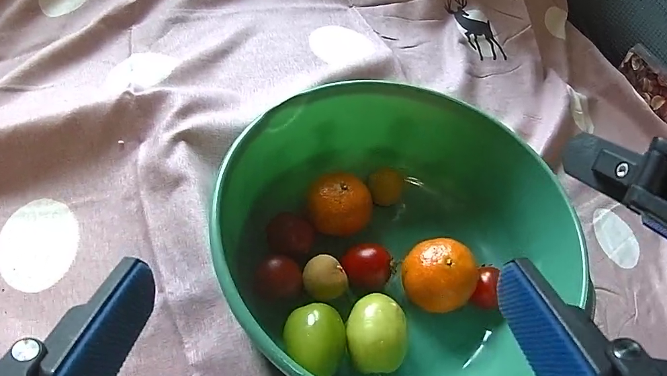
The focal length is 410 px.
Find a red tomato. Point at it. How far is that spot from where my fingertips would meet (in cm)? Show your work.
Where the fingertips would meet: at (330, 252), depth ≈ 13.1 cm
Red tomato: at (369, 264), depth ≈ 23.5 cm
Forward = object depth - fingertip depth = 23.5 - 13.1 = 10.4 cm
Right of the fingertips ≈ 2.2 cm
Down from the fingertips ≈ 3.5 cm
Straight-line distance = sqrt(forward^2 + right^2 + down^2) = sqrt(10.4^2 + 2.2^2 + 3.5^2) = 11.2 cm
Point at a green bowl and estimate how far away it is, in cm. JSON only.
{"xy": [481, 188], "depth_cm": 27.5}
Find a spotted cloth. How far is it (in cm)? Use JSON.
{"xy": [40, 55], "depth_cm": 30.3}
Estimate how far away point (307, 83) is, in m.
0.349
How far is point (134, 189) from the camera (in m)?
0.248
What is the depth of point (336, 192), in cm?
24.8
